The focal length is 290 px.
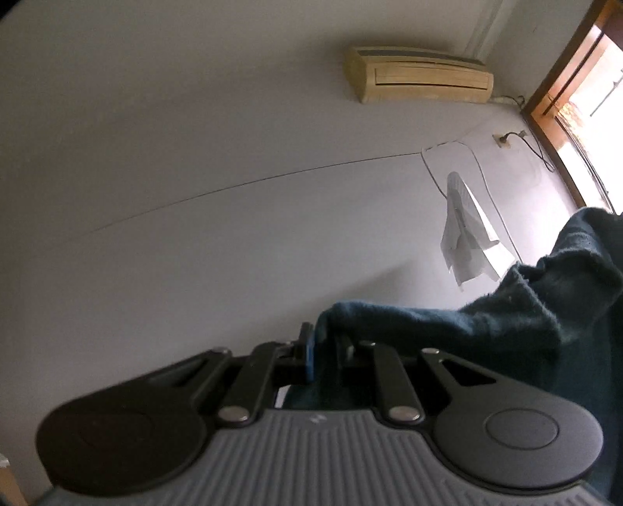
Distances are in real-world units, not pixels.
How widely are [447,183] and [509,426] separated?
51.6cm

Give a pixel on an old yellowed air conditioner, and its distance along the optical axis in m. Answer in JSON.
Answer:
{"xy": [419, 75], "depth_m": 0.950}

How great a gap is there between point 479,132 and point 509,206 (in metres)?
0.368

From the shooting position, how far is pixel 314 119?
947mm

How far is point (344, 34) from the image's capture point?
0.904m

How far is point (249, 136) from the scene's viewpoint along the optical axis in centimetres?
89.4

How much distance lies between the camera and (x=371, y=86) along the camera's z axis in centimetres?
95.3

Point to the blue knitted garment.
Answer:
(506,331)

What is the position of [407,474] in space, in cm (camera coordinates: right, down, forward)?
(1.6, 4.0, 4.2)

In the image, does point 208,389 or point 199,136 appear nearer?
point 208,389

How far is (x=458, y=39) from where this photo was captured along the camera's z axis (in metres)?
0.996

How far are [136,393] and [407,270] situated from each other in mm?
814

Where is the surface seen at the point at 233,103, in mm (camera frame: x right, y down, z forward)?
(-321, -585, 932)

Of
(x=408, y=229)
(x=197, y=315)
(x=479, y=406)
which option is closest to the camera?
(x=479, y=406)

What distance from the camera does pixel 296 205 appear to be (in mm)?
836

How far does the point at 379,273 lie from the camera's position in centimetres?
80.4

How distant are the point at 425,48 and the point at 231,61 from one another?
0.894 m

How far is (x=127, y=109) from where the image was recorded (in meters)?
0.844

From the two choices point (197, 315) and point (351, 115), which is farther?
point (351, 115)

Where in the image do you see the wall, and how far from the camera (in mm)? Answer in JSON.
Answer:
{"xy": [195, 252], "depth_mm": 764}
